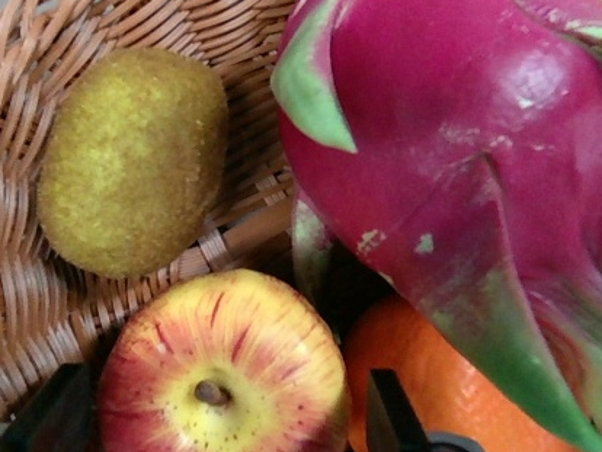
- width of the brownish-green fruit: 51mm
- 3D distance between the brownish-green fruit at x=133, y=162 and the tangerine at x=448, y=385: 104mm
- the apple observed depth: 150mm
